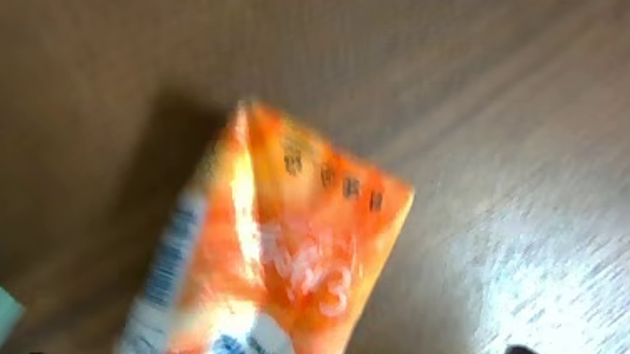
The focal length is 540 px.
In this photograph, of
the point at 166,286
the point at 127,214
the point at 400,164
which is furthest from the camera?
the point at 400,164

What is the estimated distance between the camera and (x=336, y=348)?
0.457 feet

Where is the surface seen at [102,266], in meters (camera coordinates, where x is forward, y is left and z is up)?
(0.149, 0.060, -0.025)

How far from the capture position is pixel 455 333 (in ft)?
0.597

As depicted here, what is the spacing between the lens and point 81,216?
0.485ft

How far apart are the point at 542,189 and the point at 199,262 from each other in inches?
4.86

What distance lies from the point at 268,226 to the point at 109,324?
5.7cm

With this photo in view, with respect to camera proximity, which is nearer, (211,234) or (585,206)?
(211,234)

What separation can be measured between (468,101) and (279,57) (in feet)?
0.213

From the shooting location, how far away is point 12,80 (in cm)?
14.3

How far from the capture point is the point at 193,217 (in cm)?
13.2

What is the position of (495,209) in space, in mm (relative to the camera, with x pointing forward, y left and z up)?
(186, -60, -11)

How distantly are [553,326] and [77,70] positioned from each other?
17.6 cm

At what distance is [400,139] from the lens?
17.6cm

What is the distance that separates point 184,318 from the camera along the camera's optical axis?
0.426 ft

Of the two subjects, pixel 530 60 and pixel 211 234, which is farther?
pixel 530 60

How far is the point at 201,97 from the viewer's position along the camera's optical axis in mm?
158

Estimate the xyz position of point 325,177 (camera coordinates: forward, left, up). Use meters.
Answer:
(0.137, -0.002, 0.000)

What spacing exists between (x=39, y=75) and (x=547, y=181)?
0.165 metres

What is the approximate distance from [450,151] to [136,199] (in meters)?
0.101

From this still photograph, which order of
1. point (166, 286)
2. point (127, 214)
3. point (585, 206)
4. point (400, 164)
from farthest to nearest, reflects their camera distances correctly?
point (585, 206), point (400, 164), point (127, 214), point (166, 286)

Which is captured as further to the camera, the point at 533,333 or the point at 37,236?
the point at 533,333

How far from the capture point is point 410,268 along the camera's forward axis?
6.98 inches
